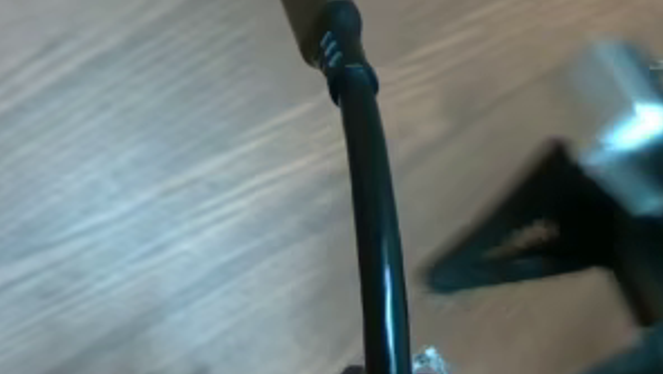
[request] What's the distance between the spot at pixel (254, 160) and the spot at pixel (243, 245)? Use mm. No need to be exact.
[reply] 62 mm.
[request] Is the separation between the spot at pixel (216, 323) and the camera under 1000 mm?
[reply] Yes.
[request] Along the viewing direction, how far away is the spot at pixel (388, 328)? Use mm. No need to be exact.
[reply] 92 mm.
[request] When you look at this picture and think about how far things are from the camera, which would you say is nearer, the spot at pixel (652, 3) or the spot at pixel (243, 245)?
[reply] The spot at pixel (243, 245).
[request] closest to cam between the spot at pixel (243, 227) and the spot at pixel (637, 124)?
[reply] The spot at pixel (637, 124).
